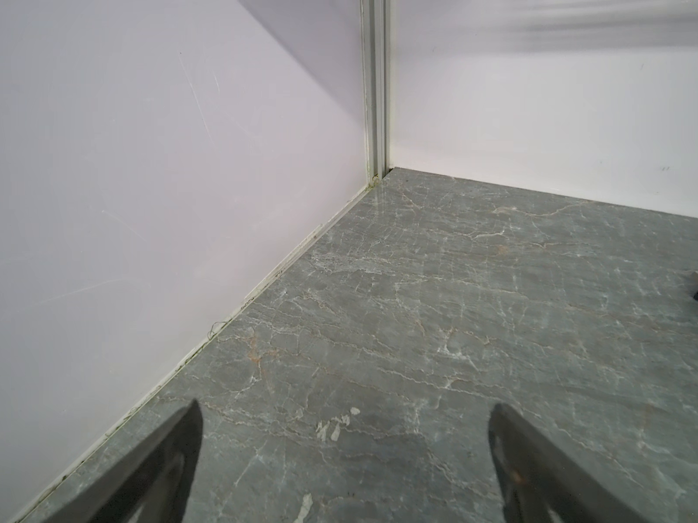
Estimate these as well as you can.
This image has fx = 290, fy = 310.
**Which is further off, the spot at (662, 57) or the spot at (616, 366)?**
The spot at (662, 57).

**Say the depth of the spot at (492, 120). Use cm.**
45.9 cm.

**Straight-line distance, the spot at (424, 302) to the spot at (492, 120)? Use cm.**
31.5 cm.

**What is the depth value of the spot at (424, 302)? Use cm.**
31.7 cm.

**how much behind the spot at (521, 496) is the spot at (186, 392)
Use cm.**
18.0 cm.

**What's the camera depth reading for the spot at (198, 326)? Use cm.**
34.0 cm.

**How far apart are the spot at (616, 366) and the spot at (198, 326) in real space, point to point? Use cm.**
40.6 cm.

